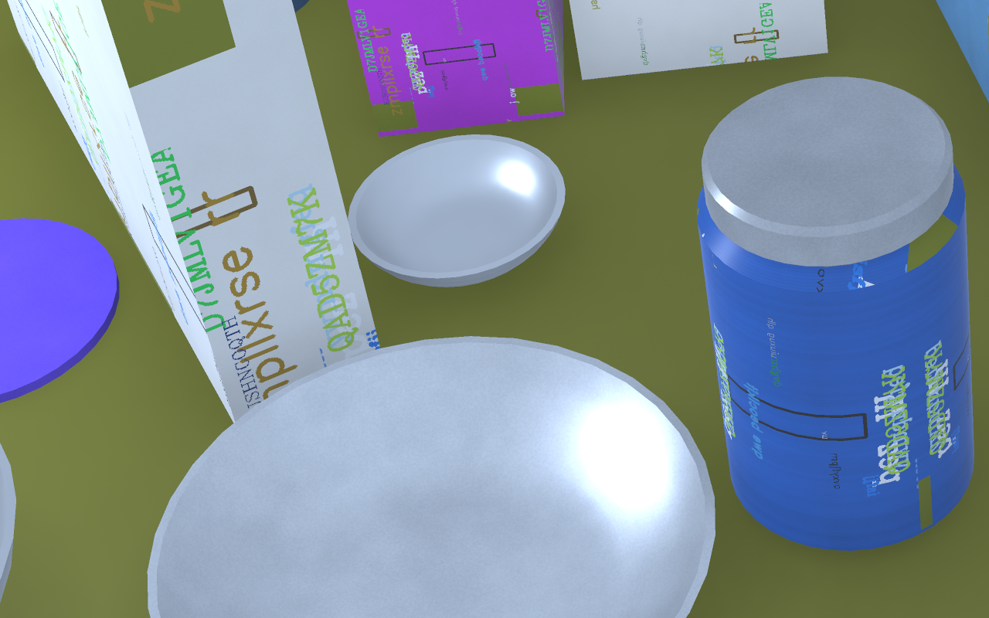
> Which is closest to the camera between point 623,2 and the jar @ 840,310?
the jar @ 840,310
> Looking at this photo, is the bowl @ 457,209 or point 184,140 farther from where the picture was taken?
the bowl @ 457,209
> How far into the scene is point 234,436, counting from the camera?
0.818 m
> Can you measure the jar @ 840,310 to the bowl @ 457,209?
0.254 m
> Compute the depth of point 32,373 in camera coordinates.
0.898 m
> How do point 661,38 and point 433,429 compare, which is closer to the camera?
point 433,429
> How far is point 472,42 from me, looking through this camera?
0.944 m
